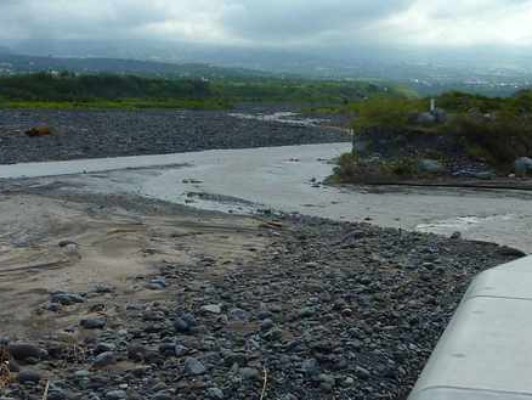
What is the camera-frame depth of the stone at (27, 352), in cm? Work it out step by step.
Opposite edges: (7, 351), (48, 351)
Physical size parallel to the image plane: about 28.1 cm
Size in the image = 48 - 7 = 41 px
Focal length: about 920 px
Depth = focal length * physical size / size in the image = 920 * 28.1 / 41 = 630.5 cm
